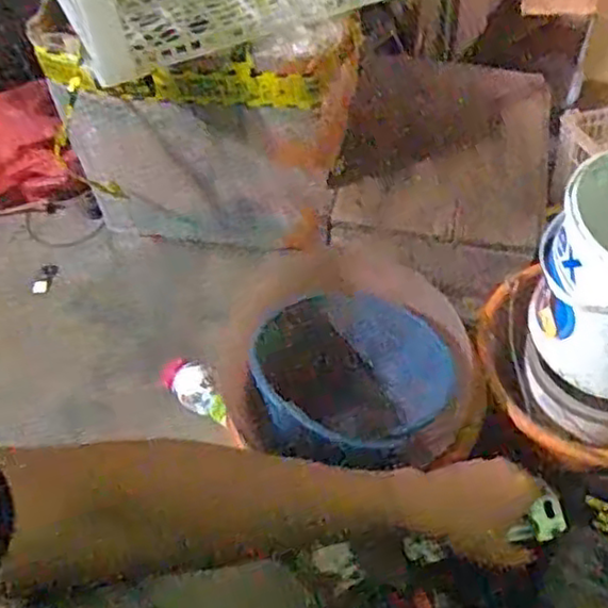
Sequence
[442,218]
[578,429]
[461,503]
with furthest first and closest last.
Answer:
1. [442,218]
2. [578,429]
3. [461,503]

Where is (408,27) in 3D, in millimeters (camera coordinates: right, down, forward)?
(127, -339, 847)

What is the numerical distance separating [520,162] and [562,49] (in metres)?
0.203

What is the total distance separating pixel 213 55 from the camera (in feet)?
2.442

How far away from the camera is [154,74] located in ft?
2.466

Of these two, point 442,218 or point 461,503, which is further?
point 442,218

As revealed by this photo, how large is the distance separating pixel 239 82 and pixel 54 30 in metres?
0.213

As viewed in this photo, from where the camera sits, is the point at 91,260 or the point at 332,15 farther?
the point at 91,260

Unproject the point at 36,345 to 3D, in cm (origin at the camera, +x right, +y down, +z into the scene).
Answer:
(-34.7, 5.1, 100.8)

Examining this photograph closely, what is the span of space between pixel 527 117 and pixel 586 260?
0.473 metres

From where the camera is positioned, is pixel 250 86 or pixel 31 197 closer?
pixel 250 86

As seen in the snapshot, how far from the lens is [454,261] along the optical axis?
972 mm

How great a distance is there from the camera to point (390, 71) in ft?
2.900

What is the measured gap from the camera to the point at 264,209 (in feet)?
3.205

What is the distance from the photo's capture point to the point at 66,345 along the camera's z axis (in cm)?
100.7

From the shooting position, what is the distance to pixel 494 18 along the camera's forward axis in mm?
1056

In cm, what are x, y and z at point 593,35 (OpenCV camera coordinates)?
(44.5, -41.3, 103.2)

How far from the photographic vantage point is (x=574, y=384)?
0.726m

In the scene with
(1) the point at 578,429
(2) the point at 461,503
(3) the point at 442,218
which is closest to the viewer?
(2) the point at 461,503

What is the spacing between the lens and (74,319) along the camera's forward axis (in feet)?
3.335

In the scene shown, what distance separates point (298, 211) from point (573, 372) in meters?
0.419

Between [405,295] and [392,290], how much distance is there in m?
0.019

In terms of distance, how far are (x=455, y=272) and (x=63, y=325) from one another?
1.741ft
